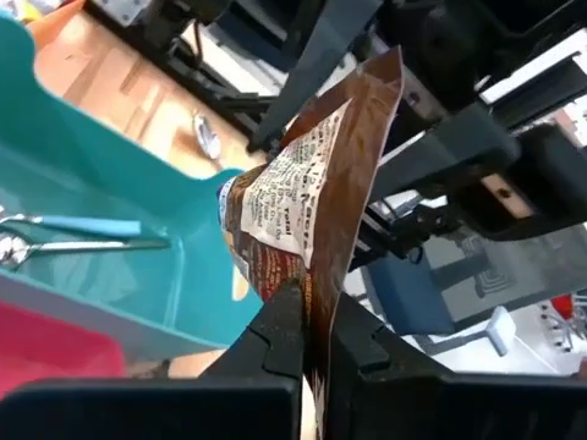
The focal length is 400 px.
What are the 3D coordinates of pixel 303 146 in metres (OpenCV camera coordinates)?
(0.003, -0.022, 0.117)

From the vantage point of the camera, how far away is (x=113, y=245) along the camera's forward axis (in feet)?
1.202

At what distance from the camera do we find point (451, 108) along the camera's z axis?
185 mm

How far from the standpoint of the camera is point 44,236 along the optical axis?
1.055ft

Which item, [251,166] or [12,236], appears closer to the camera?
[12,236]

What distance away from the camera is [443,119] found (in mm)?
187

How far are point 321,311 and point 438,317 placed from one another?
70.81 inches

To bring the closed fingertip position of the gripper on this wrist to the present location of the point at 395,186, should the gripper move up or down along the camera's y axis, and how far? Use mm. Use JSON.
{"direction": "up", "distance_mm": 33}

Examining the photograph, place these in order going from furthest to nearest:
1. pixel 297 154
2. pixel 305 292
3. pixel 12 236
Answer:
pixel 12 236 > pixel 297 154 > pixel 305 292

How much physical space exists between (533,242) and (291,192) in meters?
1.840

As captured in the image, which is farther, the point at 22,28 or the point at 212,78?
the point at 212,78

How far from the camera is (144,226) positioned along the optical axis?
0.406m

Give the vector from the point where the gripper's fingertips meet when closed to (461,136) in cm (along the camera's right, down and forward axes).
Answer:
(6.4, -5.3, 5.1)

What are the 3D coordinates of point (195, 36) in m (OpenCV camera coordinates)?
(-0.147, -0.274, 0.580)

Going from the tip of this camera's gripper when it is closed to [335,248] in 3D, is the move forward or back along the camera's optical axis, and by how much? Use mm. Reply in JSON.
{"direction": "back", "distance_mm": 24}

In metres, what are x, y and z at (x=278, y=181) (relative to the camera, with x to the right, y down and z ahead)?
(-0.005, -0.012, 0.122)

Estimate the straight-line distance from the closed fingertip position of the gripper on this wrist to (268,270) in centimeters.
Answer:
1.4

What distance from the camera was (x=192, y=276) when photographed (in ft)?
1.320

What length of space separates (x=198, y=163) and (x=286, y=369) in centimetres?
49.4

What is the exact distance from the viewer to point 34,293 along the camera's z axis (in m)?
0.206

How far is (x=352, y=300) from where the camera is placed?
90 millimetres

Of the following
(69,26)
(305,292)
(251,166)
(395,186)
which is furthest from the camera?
(251,166)

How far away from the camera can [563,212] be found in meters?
0.172

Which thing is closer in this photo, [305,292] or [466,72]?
[305,292]

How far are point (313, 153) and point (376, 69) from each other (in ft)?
0.091

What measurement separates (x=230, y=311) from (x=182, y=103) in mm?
348

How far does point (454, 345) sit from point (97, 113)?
64.13 inches
